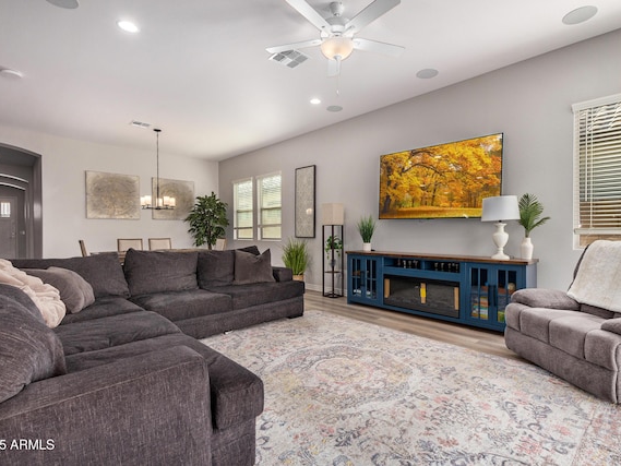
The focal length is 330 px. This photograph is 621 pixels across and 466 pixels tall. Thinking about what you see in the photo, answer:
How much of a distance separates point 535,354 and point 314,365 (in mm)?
1664

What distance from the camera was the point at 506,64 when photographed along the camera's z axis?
3570 millimetres

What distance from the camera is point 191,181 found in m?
8.08

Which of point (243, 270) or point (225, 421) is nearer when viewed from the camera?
point (225, 421)

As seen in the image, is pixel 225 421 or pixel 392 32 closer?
pixel 225 421

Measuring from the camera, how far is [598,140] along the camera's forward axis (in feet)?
9.88

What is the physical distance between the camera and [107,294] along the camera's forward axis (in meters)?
3.11

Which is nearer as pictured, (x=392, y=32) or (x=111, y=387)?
(x=111, y=387)

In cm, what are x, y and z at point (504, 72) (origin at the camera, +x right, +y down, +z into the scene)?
(221, -182, 364)

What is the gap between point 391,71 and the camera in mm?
3709

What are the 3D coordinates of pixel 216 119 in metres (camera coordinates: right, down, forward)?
(-1.50, -1.83, 5.38)

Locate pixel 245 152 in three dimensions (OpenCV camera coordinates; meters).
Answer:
(-1.49, -1.85, 7.61)

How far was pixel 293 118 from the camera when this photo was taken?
533 cm

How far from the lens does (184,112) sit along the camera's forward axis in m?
5.10

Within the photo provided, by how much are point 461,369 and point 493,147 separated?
247cm

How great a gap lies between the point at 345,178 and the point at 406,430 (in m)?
4.19

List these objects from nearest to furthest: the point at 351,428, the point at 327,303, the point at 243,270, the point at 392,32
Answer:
the point at 351,428
the point at 392,32
the point at 243,270
the point at 327,303

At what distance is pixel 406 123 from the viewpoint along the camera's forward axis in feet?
15.0

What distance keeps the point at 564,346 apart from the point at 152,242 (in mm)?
6606

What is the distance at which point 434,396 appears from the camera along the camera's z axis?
2.03 meters

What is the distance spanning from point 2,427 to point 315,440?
125cm

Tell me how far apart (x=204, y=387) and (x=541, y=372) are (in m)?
2.41

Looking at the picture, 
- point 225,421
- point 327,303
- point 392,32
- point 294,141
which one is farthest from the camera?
point 294,141
